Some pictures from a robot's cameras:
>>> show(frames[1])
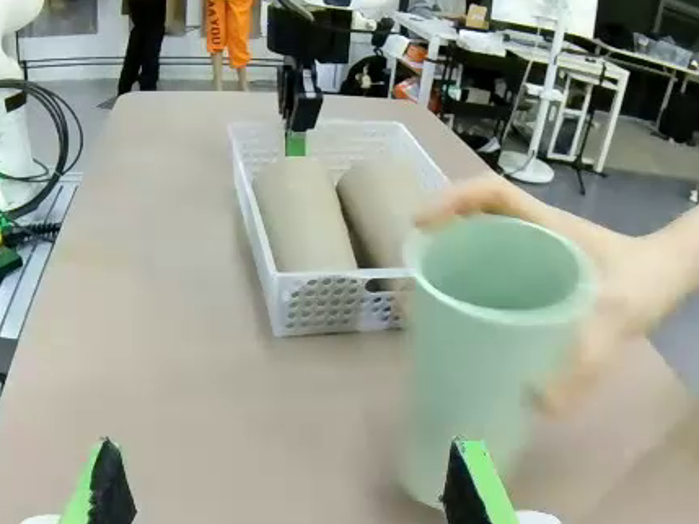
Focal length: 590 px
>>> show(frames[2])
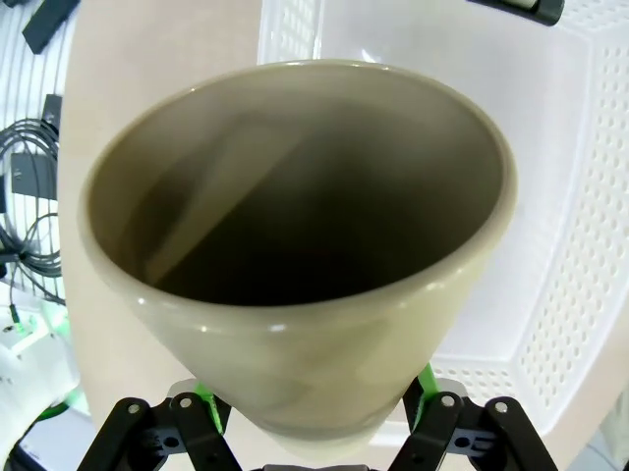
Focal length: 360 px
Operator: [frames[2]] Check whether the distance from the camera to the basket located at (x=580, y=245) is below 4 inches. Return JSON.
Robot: {"answer": false}
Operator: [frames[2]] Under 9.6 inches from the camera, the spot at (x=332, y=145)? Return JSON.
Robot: {"answer": true}
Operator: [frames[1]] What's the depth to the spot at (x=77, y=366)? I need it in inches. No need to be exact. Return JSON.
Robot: {"answer_in": 16}
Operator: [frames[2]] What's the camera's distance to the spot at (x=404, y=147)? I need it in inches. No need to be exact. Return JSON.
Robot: {"answer_in": 4}
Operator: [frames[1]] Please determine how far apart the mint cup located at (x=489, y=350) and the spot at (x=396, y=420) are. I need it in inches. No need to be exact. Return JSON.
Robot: {"answer_in": 7}
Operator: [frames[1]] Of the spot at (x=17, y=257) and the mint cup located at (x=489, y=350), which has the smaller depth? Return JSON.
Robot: {"answer": "mint cup located at (x=489, y=350)"}
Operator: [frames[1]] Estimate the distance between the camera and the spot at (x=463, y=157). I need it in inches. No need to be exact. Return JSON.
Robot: {"answer_in": 36}
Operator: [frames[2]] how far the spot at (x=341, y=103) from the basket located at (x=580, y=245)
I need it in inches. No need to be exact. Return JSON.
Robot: {"answer_in": 8}
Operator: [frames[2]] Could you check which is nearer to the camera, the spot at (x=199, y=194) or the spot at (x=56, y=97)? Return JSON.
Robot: {"answer": "spot at (x=199, y=194)"}
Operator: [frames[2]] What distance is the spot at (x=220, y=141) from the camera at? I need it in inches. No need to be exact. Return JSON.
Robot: {"answer_in": 4}
